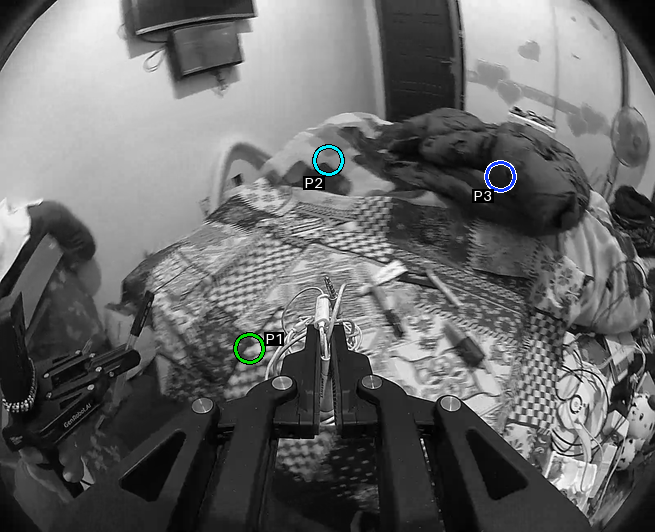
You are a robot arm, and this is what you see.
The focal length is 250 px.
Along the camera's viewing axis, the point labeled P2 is 73.5 centimetres out.
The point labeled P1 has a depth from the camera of 38.3 centimetres.
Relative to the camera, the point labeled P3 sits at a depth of 35.5 centimetres.
